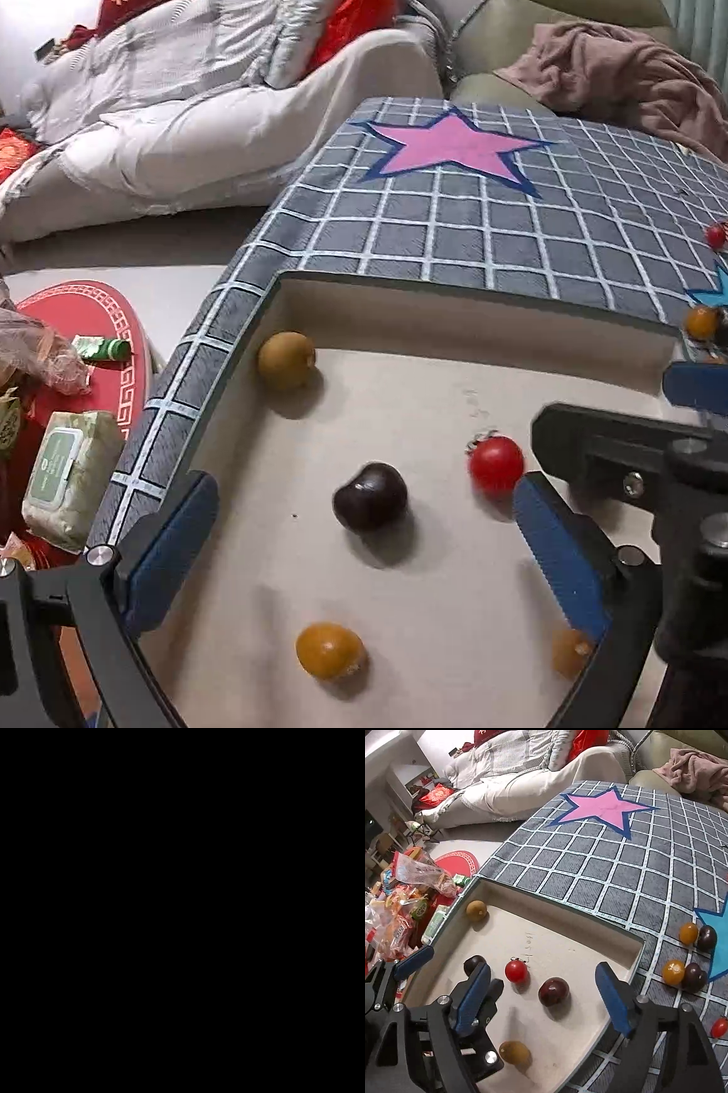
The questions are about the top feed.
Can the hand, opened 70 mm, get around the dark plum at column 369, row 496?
yep
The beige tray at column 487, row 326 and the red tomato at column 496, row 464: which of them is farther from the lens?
the beige tray
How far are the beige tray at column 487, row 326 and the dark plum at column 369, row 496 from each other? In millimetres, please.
99 mm
